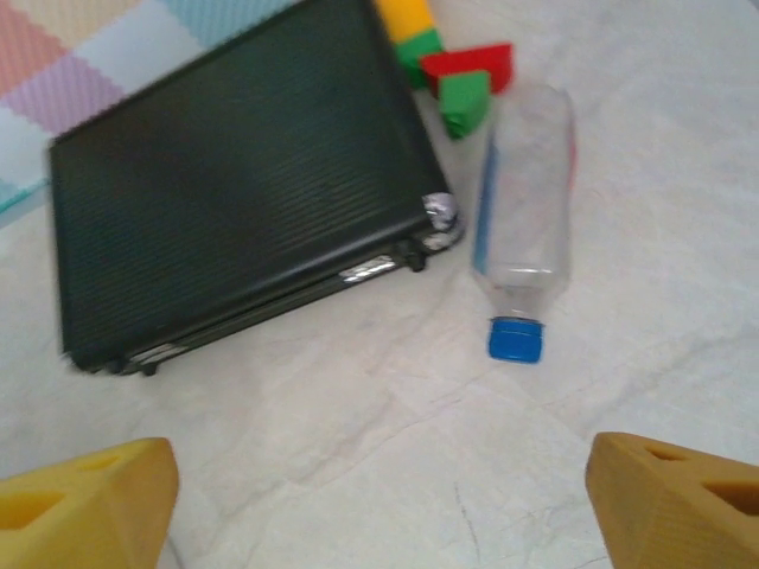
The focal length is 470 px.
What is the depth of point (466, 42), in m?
0.355
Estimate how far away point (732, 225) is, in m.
0.271
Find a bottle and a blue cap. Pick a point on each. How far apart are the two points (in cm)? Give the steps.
Bottle: pixel (523, 261), depth ≈ 25.8 cm
Blue cap: pixel (515, 338), depth ≈ 26.0 cm
Gap across the image ≈ 4.3 cm
Depth gap = 26.0 - 25.8 = 0.2 cm
Total distance = √(gap across the image² + depth gap²) = √(4.3² + 0.2²) = 4.3 cm
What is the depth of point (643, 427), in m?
0.264
